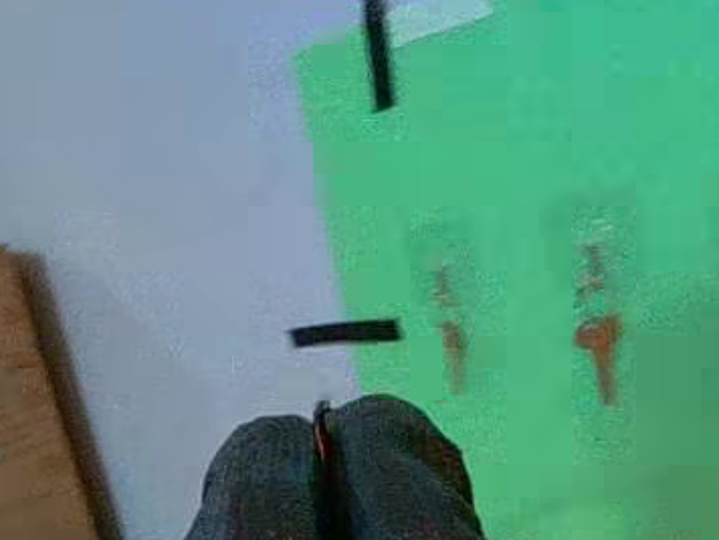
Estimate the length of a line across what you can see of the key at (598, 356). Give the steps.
Physical size: about 4.1 cm
Edges: (598, 316), (598, 389)
Size in the image = 389 - 316 = 73 px
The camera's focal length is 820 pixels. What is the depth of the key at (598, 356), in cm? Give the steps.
Depth = focal length * physical size / size in the image = 820 * 4.1 / 73 = 46.1 cm
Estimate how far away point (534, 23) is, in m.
0.418
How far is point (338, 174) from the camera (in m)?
0.543
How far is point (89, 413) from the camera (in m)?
0.915
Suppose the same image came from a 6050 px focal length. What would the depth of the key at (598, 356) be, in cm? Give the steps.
Depth = focal length * physical size / size in the image = 6050 * 4.1 / 73 = 339.8 cm
